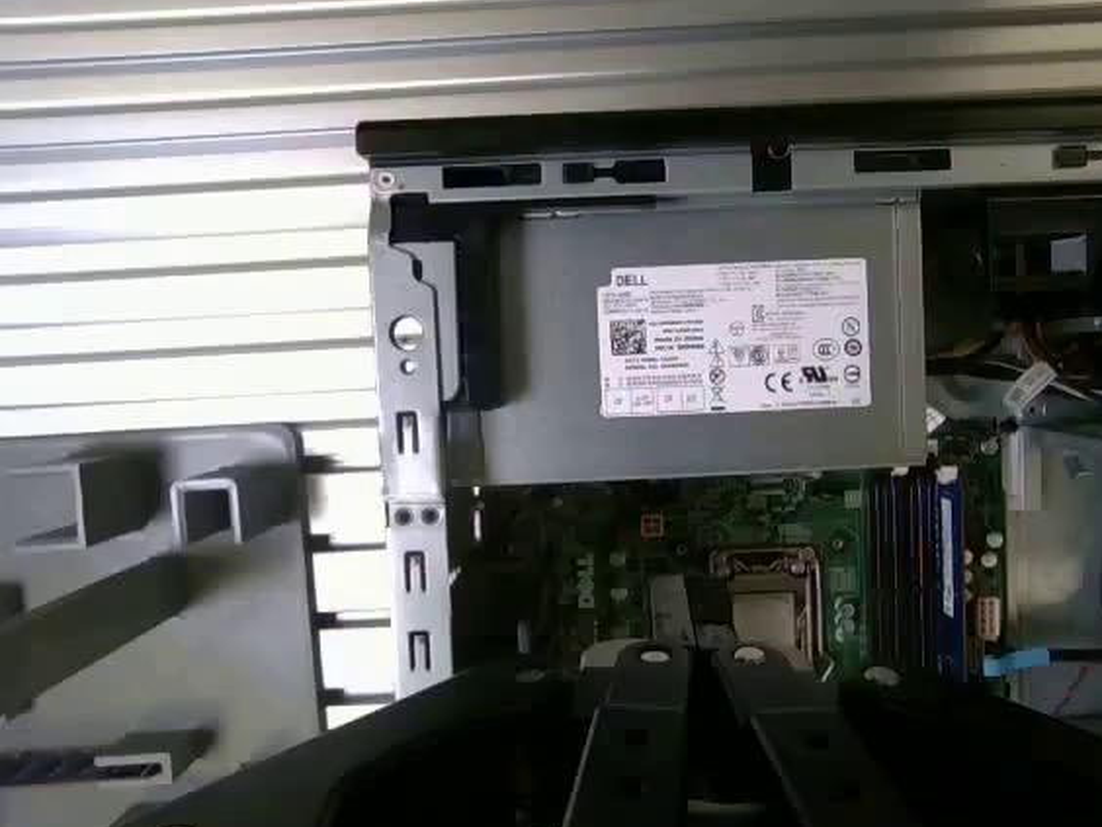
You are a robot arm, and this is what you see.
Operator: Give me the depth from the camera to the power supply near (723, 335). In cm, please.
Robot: 22.2
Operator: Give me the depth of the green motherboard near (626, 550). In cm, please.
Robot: 36.5
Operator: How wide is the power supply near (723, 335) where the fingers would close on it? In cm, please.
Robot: 7.7
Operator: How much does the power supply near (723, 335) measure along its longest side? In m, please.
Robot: 0.121
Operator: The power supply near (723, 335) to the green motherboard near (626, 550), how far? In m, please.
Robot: 0.172
